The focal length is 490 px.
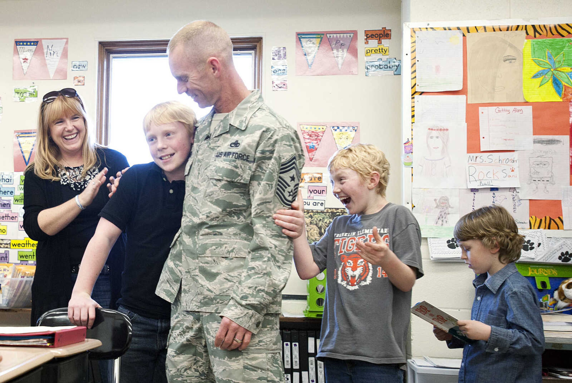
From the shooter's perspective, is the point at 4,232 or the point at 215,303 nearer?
the point at 215,303

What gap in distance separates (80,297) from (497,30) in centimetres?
251

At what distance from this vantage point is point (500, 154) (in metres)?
2.65

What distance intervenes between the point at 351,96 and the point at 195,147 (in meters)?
1.85

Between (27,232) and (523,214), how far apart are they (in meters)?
2.40

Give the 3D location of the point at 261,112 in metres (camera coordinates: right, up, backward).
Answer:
(-0.07, 0.22, -1.38)

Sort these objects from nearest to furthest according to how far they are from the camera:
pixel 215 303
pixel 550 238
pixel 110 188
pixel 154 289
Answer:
pixel 215 303 → pixel 154 289 → pixel 110 188 → pixel 550 238

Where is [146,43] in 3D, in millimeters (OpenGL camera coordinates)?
(-951, 1014, -3320)

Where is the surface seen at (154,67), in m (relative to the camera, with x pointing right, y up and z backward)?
(-0.93, 0.88, -3.44)

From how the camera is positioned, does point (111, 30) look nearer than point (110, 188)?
No

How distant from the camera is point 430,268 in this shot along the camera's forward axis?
2645 millimetres

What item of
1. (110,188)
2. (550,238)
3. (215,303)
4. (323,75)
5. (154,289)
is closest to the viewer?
(215,303)

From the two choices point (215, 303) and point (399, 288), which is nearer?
point (215, 303)

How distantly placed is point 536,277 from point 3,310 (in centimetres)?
300

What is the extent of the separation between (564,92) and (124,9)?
2.79 meters

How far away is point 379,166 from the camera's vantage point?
1.82 meters

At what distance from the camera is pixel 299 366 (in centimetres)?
265

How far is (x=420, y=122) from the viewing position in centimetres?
271

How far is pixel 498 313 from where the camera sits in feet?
5.61

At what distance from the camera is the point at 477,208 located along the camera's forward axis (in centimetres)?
241

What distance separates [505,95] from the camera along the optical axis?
267 cm

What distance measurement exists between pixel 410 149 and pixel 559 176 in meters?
0.80

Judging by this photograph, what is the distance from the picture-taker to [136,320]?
150cm
